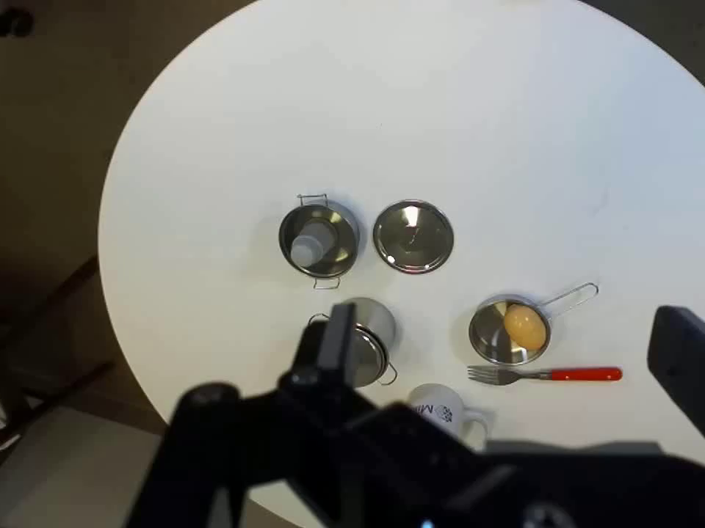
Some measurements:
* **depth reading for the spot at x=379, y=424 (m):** 0.093
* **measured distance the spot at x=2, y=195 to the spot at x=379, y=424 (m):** 2.358
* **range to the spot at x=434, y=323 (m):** 0.721
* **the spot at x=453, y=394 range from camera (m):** 0.766
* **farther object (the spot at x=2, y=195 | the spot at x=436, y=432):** spot at x=2, y=195
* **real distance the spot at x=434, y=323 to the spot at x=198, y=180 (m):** 0.365
